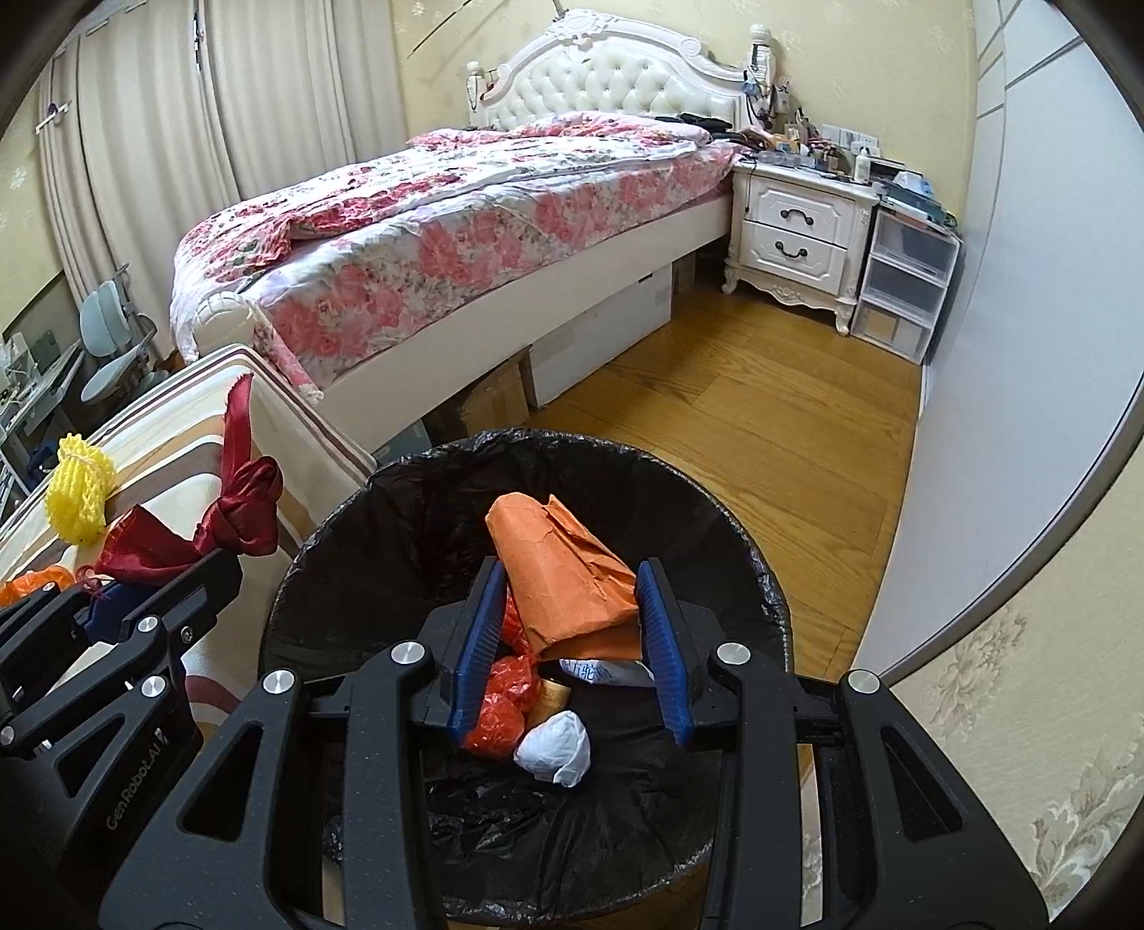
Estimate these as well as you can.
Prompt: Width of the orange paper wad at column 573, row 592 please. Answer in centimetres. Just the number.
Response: 2.9

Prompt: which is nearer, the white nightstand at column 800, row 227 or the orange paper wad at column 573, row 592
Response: orange paper wad

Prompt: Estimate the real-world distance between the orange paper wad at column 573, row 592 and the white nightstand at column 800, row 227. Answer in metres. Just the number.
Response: 1.611

